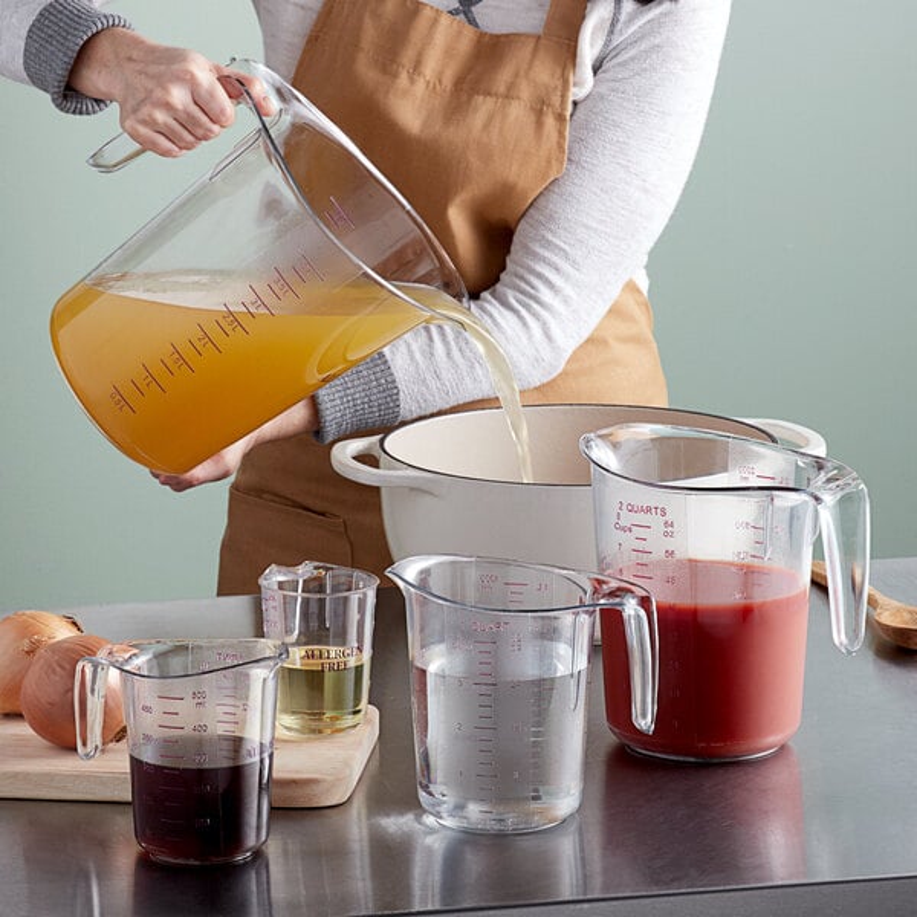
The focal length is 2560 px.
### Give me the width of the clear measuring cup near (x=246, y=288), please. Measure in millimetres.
193mm

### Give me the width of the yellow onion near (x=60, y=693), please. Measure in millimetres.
61mm

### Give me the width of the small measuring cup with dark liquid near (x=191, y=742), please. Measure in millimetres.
122mm

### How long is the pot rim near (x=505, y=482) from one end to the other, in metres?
0.262m

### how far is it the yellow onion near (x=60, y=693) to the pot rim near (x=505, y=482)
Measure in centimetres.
33.1cm

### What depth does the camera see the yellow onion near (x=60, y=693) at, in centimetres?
146.6cm

